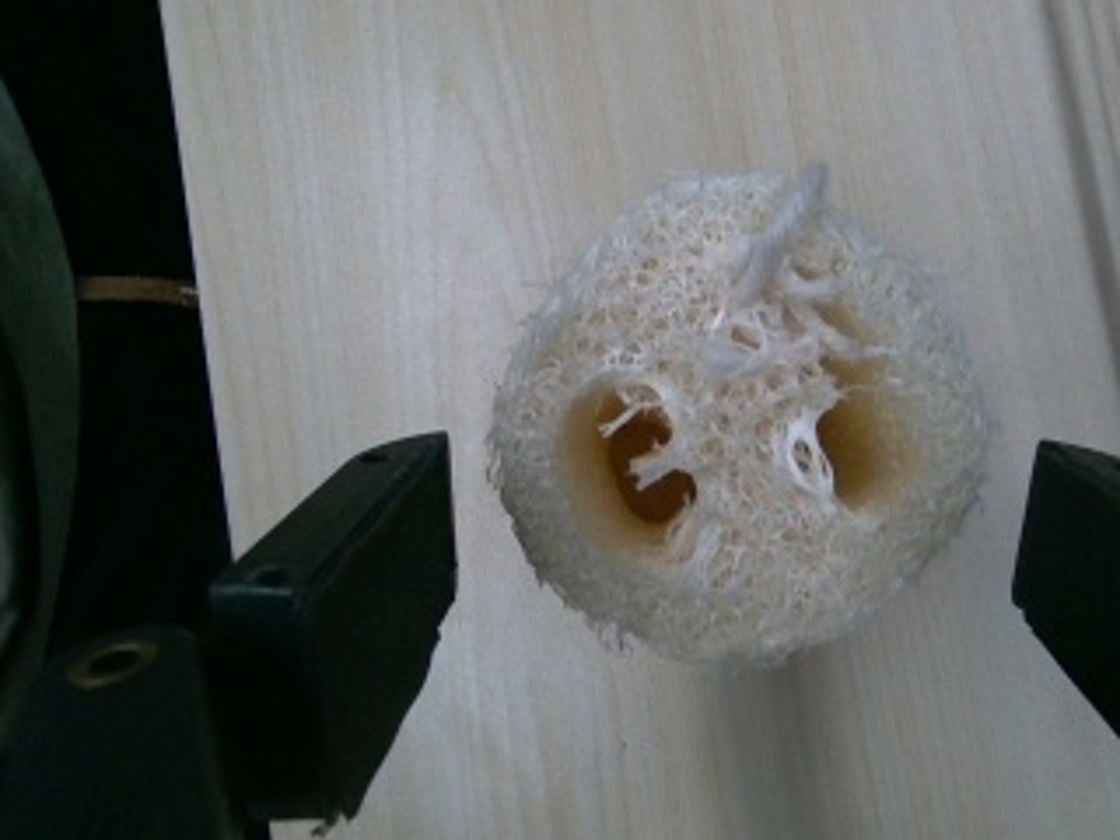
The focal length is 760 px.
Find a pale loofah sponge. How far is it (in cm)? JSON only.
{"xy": [736, 442], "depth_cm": 9.3}
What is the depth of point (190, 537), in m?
0.28
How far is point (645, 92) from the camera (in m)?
0.18
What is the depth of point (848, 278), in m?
0.09
